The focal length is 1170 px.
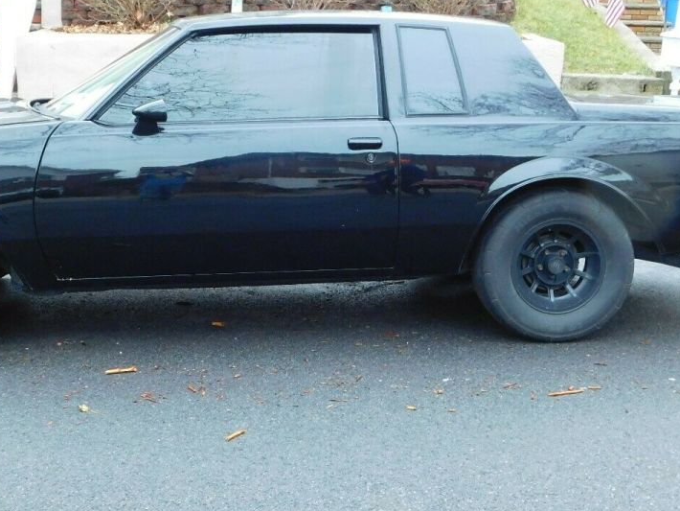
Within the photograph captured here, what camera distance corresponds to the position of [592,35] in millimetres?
12966

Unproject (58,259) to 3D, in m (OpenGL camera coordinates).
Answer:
(-1.29, -0.02, -5.34)

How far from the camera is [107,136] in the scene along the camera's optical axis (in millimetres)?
5316

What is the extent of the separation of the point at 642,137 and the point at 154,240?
2381 millimetres

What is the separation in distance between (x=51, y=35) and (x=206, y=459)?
7.34 metres

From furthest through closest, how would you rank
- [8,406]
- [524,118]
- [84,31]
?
[84,31] → [524,118] → [8,406]

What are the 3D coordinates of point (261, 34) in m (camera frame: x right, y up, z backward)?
(-0.37, 1.06, -5.60)

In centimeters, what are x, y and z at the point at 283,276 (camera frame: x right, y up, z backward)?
(-27, -10, -562)

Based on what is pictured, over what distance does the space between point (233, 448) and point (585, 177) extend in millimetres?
2251

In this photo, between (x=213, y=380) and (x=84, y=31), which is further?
(x=84, y=31)

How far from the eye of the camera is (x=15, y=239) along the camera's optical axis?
525cm

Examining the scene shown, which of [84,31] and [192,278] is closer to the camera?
[192,278]

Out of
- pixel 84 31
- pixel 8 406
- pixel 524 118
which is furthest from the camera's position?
pixel 84 31

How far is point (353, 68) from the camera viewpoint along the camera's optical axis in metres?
5.63

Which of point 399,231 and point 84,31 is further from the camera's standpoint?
point 84,31

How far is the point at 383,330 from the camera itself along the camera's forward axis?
6014mm

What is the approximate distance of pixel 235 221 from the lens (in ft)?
17.7

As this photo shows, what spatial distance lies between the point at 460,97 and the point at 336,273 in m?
1.03

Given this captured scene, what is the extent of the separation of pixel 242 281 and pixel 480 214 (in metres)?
1.17

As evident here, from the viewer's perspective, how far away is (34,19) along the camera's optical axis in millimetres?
12378

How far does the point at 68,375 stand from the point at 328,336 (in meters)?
1.36

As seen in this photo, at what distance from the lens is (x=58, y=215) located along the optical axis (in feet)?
17.2

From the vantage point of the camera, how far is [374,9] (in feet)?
40.0
